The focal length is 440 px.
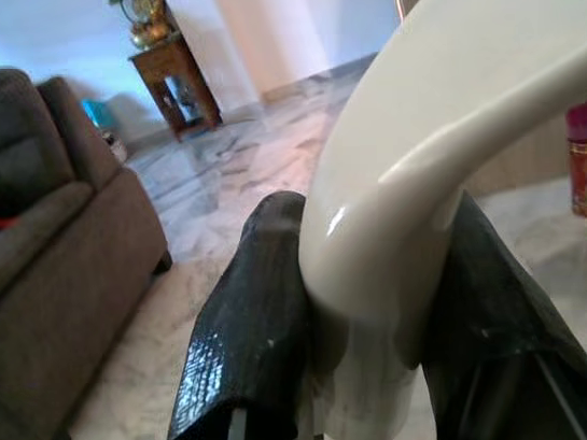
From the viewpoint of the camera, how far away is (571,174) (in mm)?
1122

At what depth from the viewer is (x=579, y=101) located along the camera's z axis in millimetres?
70

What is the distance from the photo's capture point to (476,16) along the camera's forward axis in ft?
0.269

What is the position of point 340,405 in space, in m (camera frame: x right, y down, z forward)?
(0.009, 0.037, 0.086)

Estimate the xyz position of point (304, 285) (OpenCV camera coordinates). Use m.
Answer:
(0.002, 0.010, 0.068)

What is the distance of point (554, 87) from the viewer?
0.068m

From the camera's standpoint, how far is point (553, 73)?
67 mm

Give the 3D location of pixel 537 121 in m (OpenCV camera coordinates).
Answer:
(0.042, -0.017, 0.073)

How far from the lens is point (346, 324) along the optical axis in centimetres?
6.7

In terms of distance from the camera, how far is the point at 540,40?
0.070 m

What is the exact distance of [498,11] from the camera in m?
0.078

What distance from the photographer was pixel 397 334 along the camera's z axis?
6.8 centimetres
